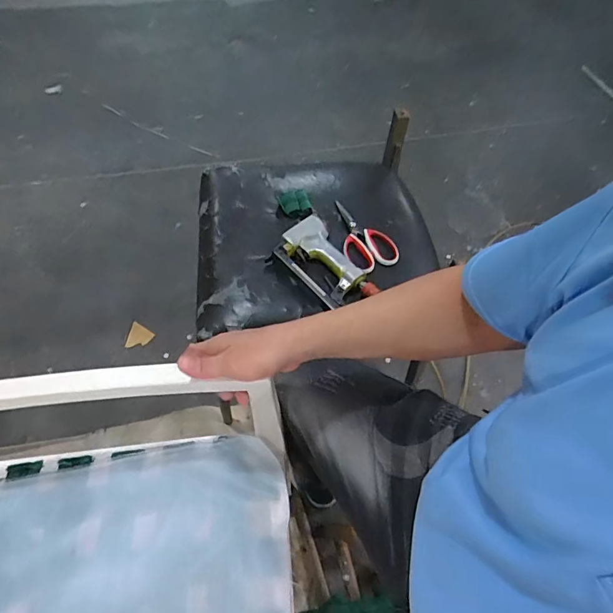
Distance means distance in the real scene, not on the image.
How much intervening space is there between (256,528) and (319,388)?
8.31 inches

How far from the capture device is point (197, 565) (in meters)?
0.558

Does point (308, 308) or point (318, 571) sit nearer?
point (308, 308)

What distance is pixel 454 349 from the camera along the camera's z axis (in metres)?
0.465

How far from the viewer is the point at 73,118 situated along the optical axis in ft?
5.744

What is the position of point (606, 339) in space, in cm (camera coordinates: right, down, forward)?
(17.2, 1.9, 24.2)

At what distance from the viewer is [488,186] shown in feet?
5.318

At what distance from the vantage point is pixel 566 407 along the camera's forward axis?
0.248 metres

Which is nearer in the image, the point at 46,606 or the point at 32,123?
the point at 46,606

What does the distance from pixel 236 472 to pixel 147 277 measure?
1047 millimetres

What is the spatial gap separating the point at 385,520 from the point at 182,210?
4.180 ft

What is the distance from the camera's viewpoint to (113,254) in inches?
56.95

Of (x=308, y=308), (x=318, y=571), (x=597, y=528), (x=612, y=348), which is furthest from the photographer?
(x=318, y=571)

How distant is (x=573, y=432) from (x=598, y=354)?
4.7 centimetres

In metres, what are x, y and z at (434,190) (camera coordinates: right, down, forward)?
(0.456, -0.413, 1.503)

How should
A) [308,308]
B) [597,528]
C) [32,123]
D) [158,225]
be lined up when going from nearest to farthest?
[597,528] → [308,308] → [158,225] → [32,123]

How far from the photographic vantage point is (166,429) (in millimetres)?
1058

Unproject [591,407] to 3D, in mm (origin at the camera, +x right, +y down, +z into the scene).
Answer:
(160, 56, 236)

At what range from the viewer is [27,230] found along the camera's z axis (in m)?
1.377

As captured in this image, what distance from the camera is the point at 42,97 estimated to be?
1757mm

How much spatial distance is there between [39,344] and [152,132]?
92.9 cm

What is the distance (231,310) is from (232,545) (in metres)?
0.359

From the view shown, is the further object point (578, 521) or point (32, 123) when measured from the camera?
point (32, 123)
